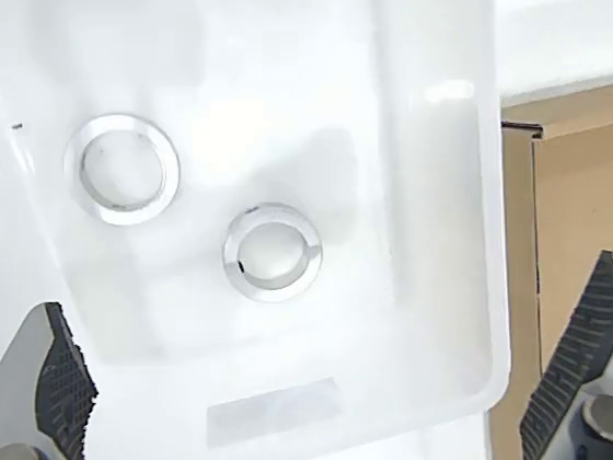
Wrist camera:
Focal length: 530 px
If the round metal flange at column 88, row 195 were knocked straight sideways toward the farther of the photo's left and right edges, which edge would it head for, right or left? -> Right.
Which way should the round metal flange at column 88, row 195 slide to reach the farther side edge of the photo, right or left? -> Right.
